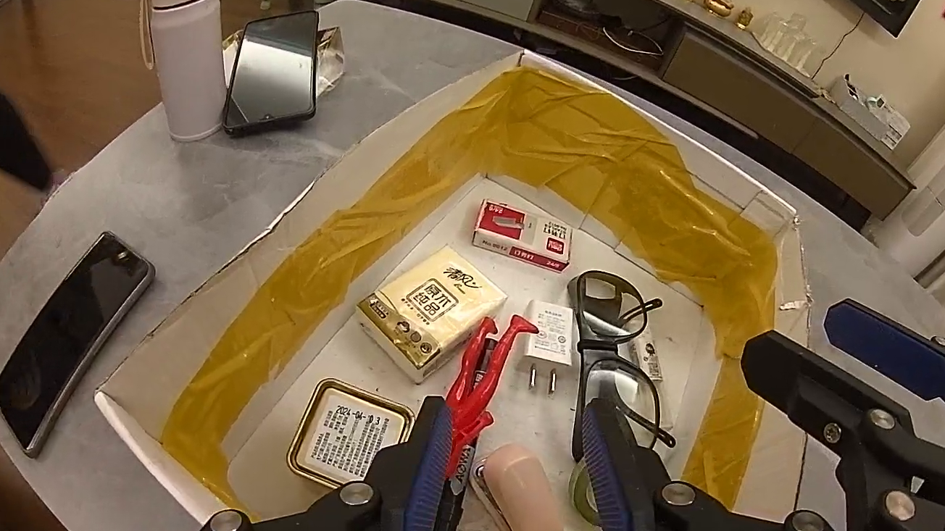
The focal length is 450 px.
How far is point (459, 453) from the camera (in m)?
0.20
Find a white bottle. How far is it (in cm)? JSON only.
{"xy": [180, 21], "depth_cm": 21.2}
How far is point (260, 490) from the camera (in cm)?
18.5
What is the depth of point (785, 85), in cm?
121.6
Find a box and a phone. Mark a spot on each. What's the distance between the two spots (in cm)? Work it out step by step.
Box: pixel (538, 240), depth ≈ 31.3 cm
Phone: pixel (272, 80), depth ≈ 32.9 cm
Gap in the image plane ≈ 28.6 cm
Depth gap = 32.9 - 31.3 = 1.6 cm
Distance = √(gap in the image plane² + depth gap²) = √(28.6² + 1.6²) = 28.6 cm
